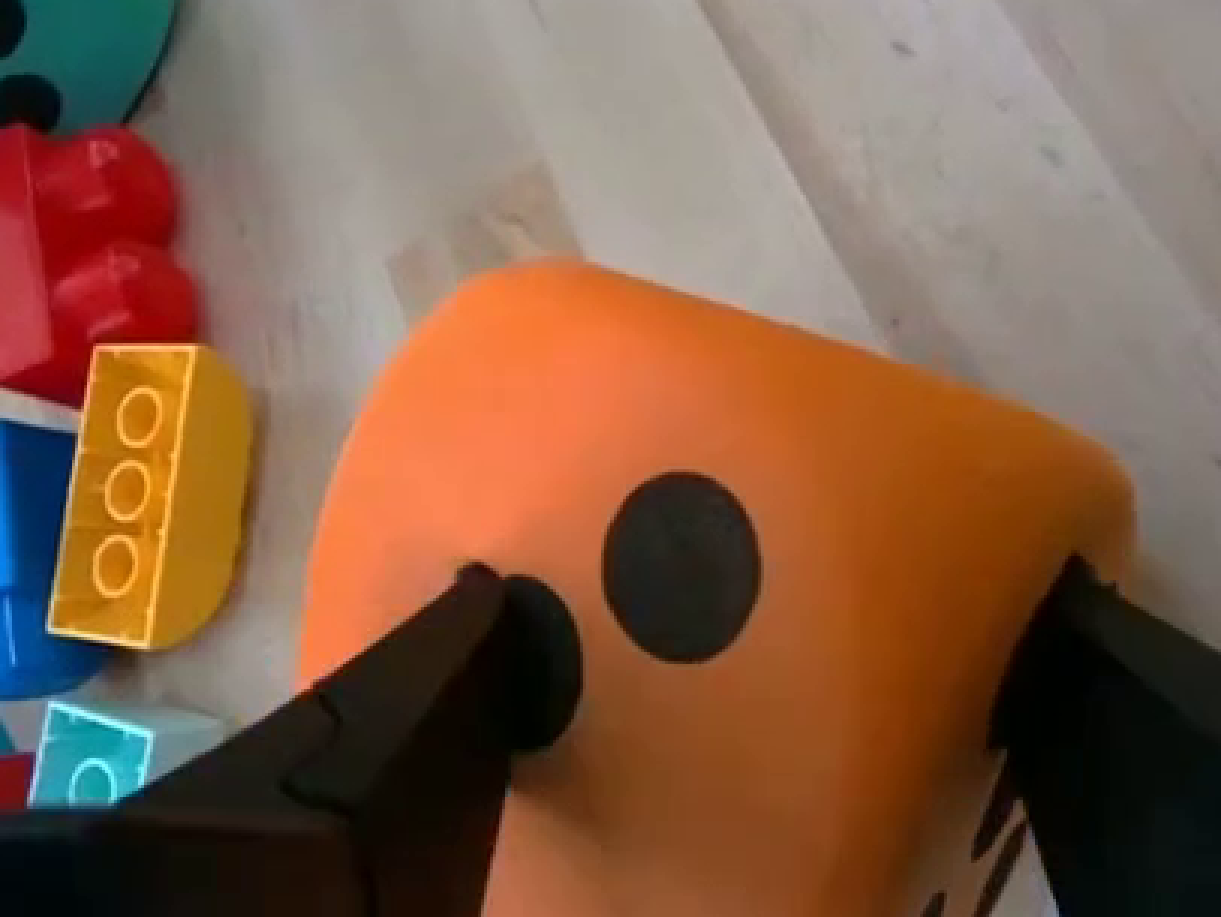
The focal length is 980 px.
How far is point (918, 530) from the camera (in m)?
0.081
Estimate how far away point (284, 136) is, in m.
0.216
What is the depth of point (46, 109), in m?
0.226
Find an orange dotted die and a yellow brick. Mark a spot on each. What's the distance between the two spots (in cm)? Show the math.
Orange dotted die: at (801, 518), depth ~ 8.2 cm
Yellow brick: at (157, 488), depth ~ 19.9 cm
Offset across the image ~ 11.4 cm
Depth offset = 19.9 - 8.2 = 11.7 cm
Distance = sqrt(offset across the image**2 + depth offset**2) = sqrt(11.4**2 + 11.7**2) = 16.3 cm
